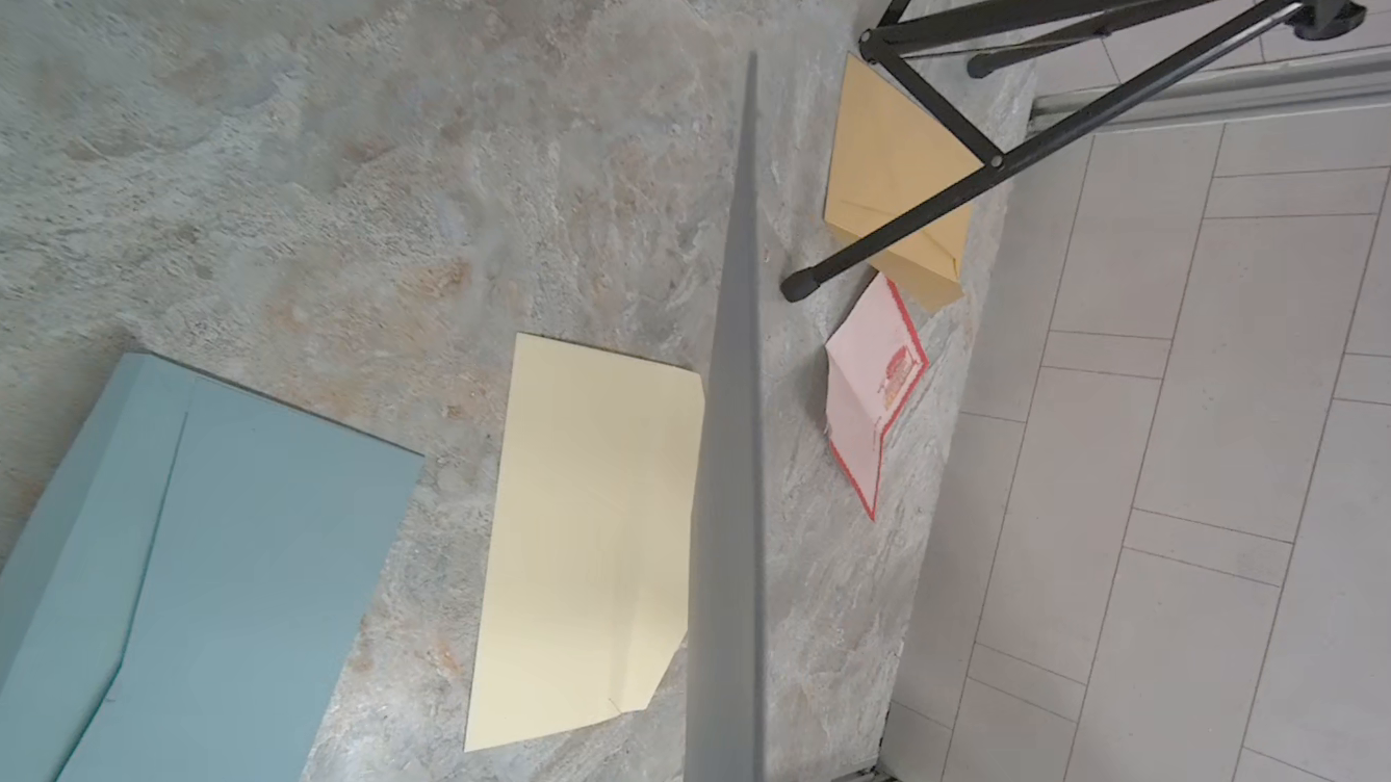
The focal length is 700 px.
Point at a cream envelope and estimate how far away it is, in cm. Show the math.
Pixel: (596, 481)
Endpoints: (570, 728), (616, 353)
Apparent size = √((616 − 570)² + (728 − 353)²) = 378 px
True size ≈ 22.1 cm
Depth = focal length × true size / apparent size = 700 × 22.1 / 378 = 40.9 cm
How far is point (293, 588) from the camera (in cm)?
30.9
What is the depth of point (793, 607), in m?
0.590
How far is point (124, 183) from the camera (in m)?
0.245
